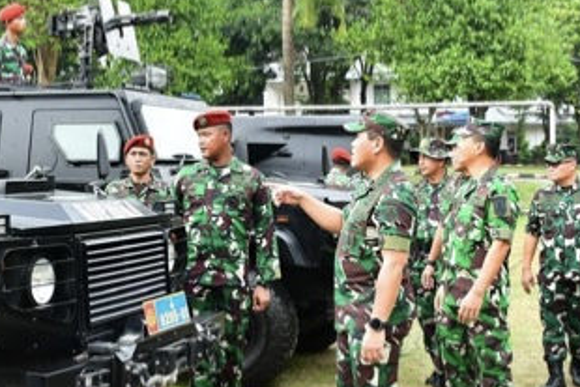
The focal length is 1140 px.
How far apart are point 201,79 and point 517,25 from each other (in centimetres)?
590

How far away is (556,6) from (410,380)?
31764 mm

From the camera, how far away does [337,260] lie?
4.93m

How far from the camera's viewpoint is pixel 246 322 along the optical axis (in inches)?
237

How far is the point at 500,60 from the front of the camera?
826 inches

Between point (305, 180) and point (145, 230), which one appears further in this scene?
point (305, 180)

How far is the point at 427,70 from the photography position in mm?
21277

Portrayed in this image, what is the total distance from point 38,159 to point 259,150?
108 inches

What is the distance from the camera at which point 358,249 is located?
4.82 meters

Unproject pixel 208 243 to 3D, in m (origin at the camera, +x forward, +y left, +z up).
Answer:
(5.88, 0.42, -0.26)

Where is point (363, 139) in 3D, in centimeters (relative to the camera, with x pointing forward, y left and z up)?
(481, -31, 23)

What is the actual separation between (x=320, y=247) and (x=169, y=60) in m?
12.3

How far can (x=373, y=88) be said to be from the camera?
49.2 meters

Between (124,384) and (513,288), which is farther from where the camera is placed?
(513,288)

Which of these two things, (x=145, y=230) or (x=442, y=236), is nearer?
(x=145, y=230)

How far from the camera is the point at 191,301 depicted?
592cm

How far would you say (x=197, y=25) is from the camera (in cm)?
1987

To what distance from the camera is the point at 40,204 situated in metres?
4.49

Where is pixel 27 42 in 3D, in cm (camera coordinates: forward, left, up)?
(1710, 393, 226)

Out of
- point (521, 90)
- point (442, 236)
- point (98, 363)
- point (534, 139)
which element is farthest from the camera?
point (534, 139)

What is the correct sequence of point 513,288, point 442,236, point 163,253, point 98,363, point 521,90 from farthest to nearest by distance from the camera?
point 521,90, point 513,288, point 442,236, point 163,253, point 98,363

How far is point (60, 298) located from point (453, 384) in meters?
2.55

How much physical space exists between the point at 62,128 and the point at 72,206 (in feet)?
11.3
